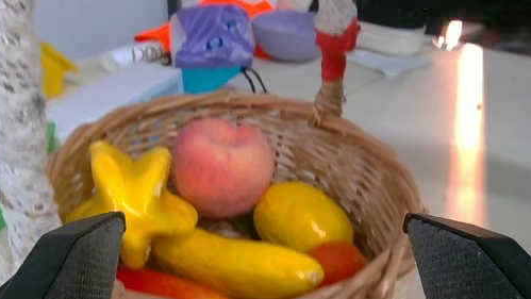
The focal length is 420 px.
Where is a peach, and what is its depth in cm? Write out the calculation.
Pixel: (220, 167)
Edge pixels: (210, 217), (231, 122)
Apparent span = √((231 - 210)² + (217 - 122)²) = 97 px
True span ≈ 6.4 cm
Distance from the camera = focal length × true span / apparent span = 420 × 6.4 / 97 = 27.7 cm
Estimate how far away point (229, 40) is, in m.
0.61
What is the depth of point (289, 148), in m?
0.30
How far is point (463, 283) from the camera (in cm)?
7.9
